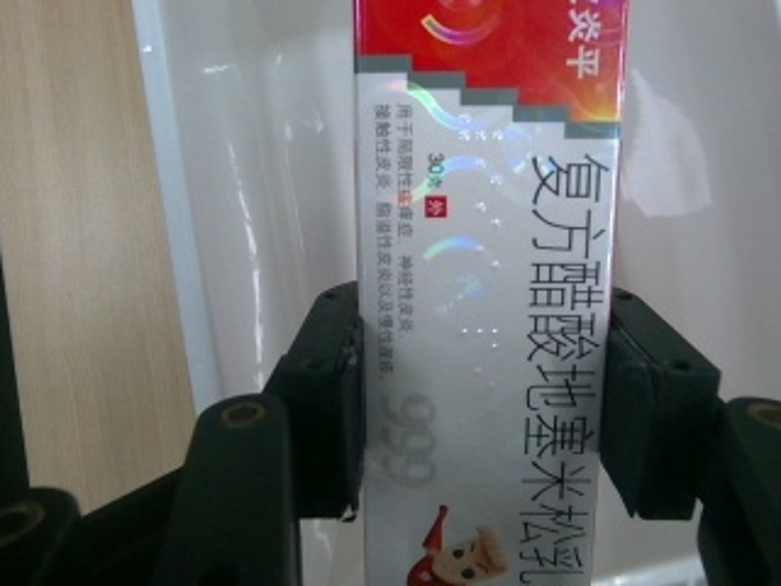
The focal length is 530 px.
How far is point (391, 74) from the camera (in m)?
0.08
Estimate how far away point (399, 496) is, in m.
0.09
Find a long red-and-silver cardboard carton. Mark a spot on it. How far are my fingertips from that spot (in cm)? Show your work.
Where the fingertips would meet: pixel (470, 323), depth ≈ 11.2 cm
Long red-and-silver cardboard carton: pixel (486, 279), depth ≈ 8.2 cm
Forward = object depth − fingertip depth = 8.2 − 11.2 = -3.0 cm
Right of the fingertips ≈ 0.0 cm
Down from the fingertips ≈ -0.8 cm
Total distance = √(forward² + right² + down²) = √((-3.0)² + 0.0² + (-0.8)²) = 3.1 cm
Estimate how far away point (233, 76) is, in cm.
26.6
